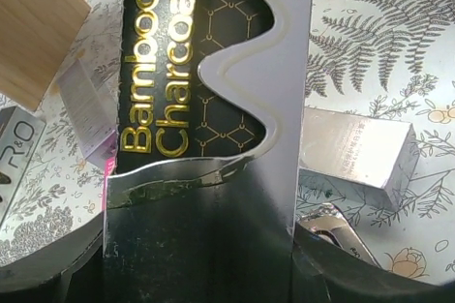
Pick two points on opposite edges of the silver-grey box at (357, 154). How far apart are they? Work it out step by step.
Actual size ≈ 5.2 cm
Edge pixels: (351, 198), (363, 117)
Size in pixels = √((363 − 351)² + (198 − 117)²) = 82 px
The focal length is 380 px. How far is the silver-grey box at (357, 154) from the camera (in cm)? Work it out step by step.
Distance from the camera = focal length × actual size / size in pixels = 380 × 5.2 / 82 = 24.1 cm
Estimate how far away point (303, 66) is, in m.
0.085
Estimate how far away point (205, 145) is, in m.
0.087
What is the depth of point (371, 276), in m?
0.074
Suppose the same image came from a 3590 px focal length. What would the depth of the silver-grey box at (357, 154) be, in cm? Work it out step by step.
Distance from the camera = focal length × actual size / size in pixels = 3590 × 5.2 / 82 = 227.7 cm
